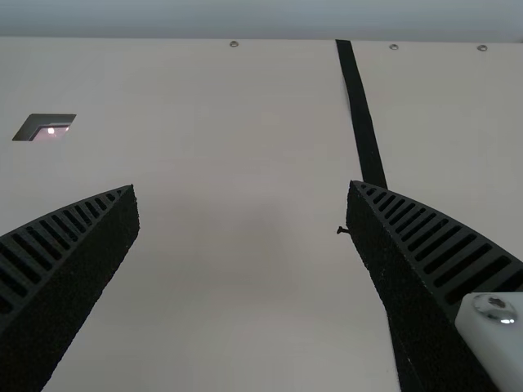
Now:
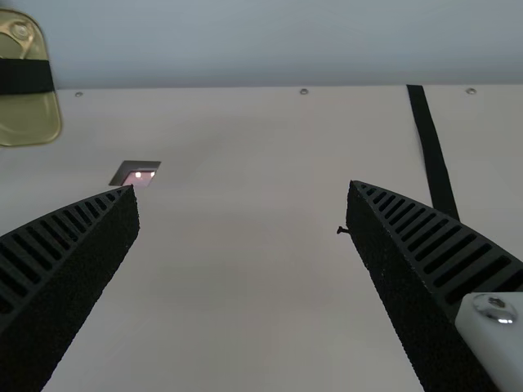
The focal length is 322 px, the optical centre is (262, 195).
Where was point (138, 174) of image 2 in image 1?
[51, 130]
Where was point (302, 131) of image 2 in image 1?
[232, 84]
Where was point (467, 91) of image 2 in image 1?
[390, 47]
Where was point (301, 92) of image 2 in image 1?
[230, 45]
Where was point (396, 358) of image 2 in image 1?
[321, 291]
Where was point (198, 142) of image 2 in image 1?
[118, 95]
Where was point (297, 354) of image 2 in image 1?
[225, 297]
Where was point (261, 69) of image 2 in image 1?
[189, 22]
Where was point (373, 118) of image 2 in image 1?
[303, 71]
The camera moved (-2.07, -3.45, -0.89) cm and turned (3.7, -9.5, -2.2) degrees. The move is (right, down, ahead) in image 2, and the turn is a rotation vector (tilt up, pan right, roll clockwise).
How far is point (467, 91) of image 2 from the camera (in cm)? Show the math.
Match in image 1: (390, 47)
Lens distortion: small
With the camera's turn undone = (390, 47) rotated by (-3.7, 9.5, 2.2) degrees = (458, 66)
Disparity in y = 66 - 91 = -25 px
Pixels from centre = 66 - 195 = -129 px
Depth = (focal length * move down - pixels from centre * move ahead) / disparity = (322 * (-3.45) - (-129) * (-0.89)) / (-25) = (-1110.9 - 114.81) / (-25) = -1225.71 / (-25) = 49.0 cm
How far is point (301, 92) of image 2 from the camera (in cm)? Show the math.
Match in image 1: (230, 45)
Lens distortion: small
With the camera's turn undone = (230, 45) rotated by (-3.7, 9.5, 2.2) degrees = (289, 70)
Disparity in y = 70 - 92 = -22 px
Pixels from centre = 70 - 195 = -125 px
Depth = (focal length * move down - pixels from centre * move ahead) / disparity = (322 * (-3.45) - (-125) * (-0.89)) / (-22) = (-1110.9 - 111.25) / (-22) = -1222.15 / (-22) = 55.6 cm
